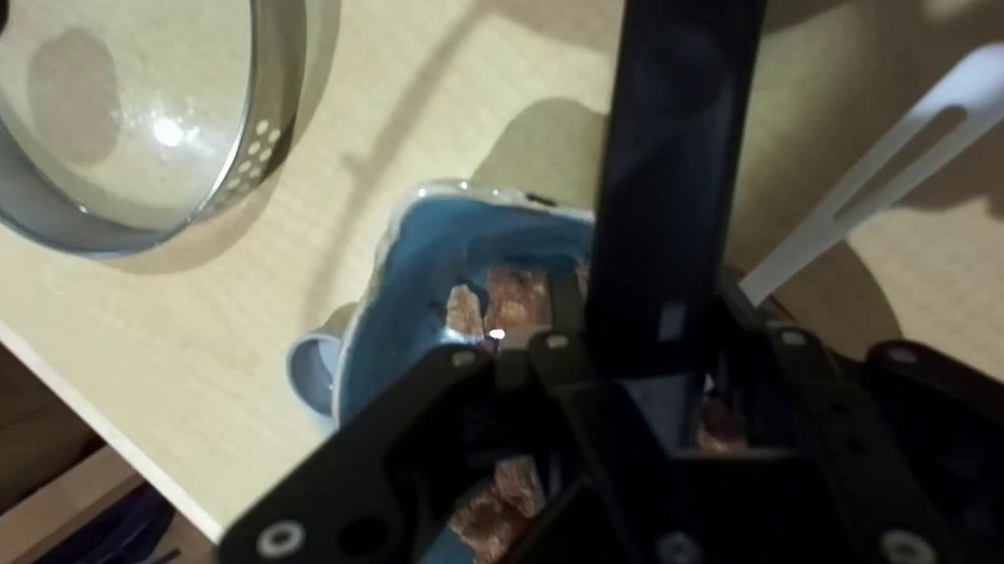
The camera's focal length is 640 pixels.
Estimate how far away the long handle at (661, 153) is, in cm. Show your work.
Real size ≈ 2.8 cm
Opposite edges: (605, 146), (737, 164)
Apparent size = sqrt((737 - 605)^2 + (164 - 146)^2) = 133 px
Depth = focal length * real size / apparent size = 640 * 2.8 / 133 = 13.5 cm
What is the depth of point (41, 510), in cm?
117.2
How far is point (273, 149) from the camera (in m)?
0.250
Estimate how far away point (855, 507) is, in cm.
7.6
